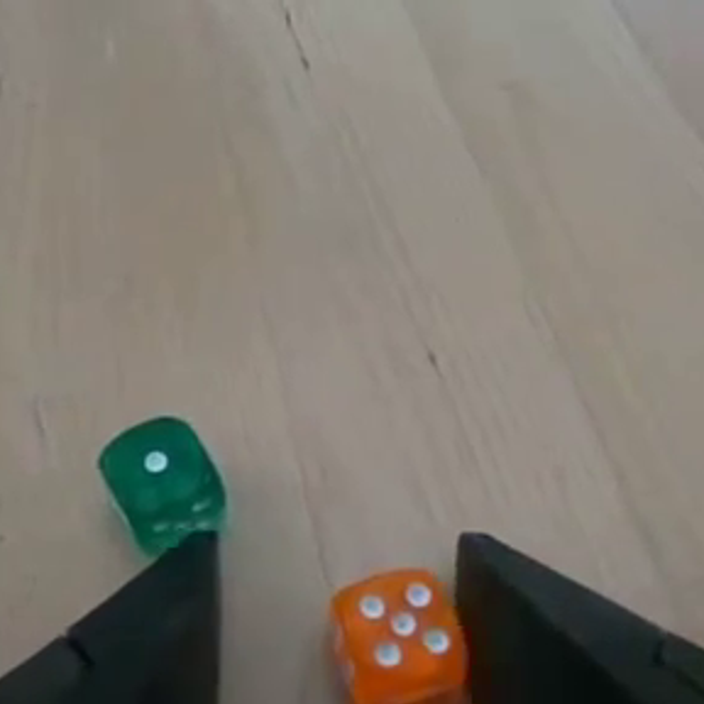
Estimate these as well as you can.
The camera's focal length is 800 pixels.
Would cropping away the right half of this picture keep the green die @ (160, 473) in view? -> yes
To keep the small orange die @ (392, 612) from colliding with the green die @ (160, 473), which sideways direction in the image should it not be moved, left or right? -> left
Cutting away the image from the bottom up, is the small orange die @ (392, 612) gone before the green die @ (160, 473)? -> yes
